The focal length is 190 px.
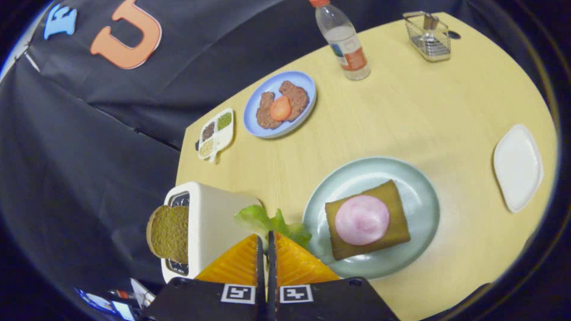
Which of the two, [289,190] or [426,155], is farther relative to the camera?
[289,190]

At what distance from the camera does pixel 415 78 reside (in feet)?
1.01

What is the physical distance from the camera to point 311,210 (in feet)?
1.03

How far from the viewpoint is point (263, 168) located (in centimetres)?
44.0

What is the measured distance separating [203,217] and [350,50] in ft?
1.36

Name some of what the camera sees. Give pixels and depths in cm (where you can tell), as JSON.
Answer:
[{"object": "brown bread slice", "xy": [396, 230], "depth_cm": 22.5}, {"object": "wire basket", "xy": [427, 36]}, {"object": "leafy greens", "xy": [274, 223]}, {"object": "blue plate", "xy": [253, 110], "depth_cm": 51.4}, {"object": "pale green plate", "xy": [408, 182], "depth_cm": 24.8}, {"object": "plastic bottle", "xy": [342, 39], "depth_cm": 27.5}]

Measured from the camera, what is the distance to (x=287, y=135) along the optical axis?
1.455 ft

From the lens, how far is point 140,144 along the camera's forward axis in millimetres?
740

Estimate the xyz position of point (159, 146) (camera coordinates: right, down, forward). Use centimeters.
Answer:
(-63.6, -7.5, 82.8)

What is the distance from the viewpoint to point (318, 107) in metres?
0.43

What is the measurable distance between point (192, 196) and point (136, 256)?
0.94 meters

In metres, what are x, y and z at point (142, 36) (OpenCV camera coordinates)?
(-0.519, -0.519, 0.396)

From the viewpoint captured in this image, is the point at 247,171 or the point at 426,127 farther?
the point at 247,171

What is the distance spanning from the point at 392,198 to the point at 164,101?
905 millimetres

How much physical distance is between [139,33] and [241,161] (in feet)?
2.25

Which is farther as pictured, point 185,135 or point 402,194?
point 185,135

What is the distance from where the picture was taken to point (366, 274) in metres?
0.22

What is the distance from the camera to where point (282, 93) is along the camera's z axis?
47.9cm
